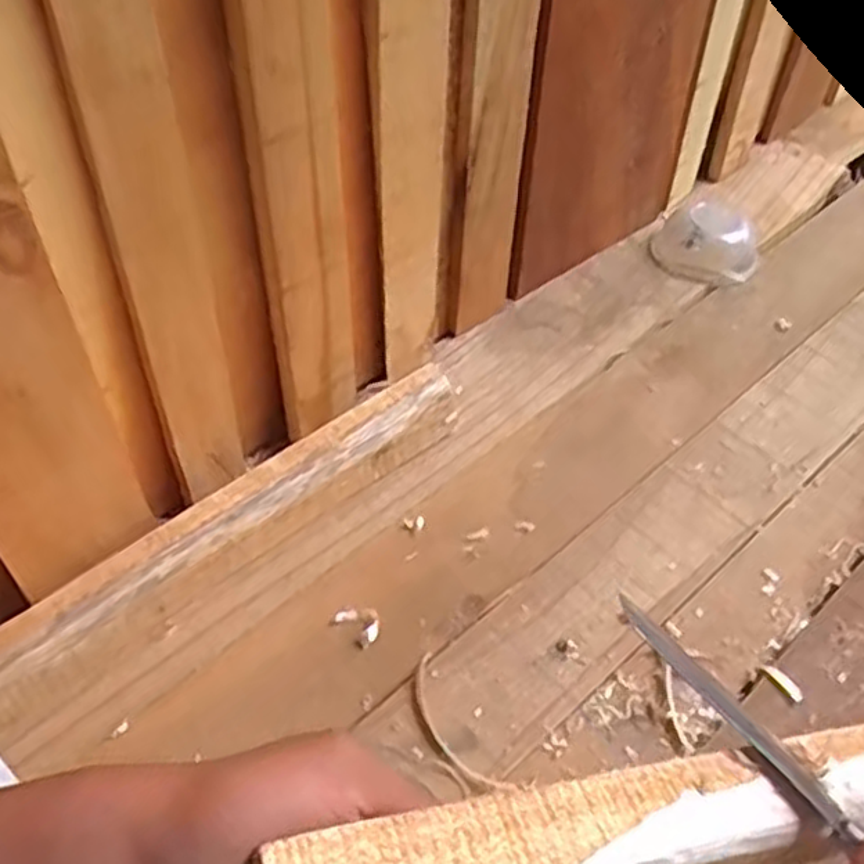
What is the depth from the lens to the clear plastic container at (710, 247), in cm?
85.7
